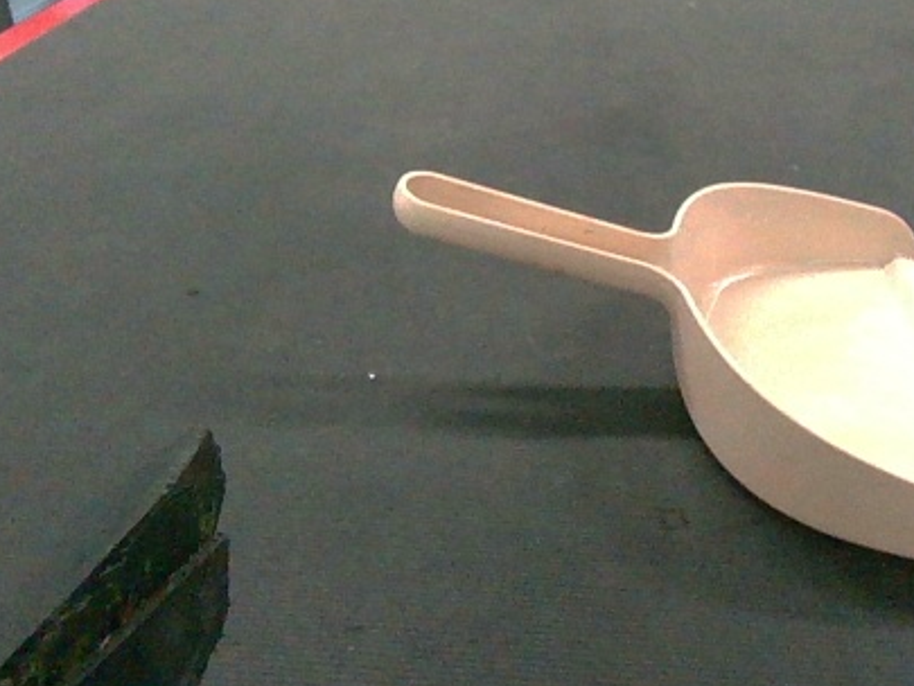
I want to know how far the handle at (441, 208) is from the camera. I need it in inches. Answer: I'd estimate 14.5 inches.
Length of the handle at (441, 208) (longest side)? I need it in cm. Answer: I make the handle at (441, 208) about 11.3 centimeters.
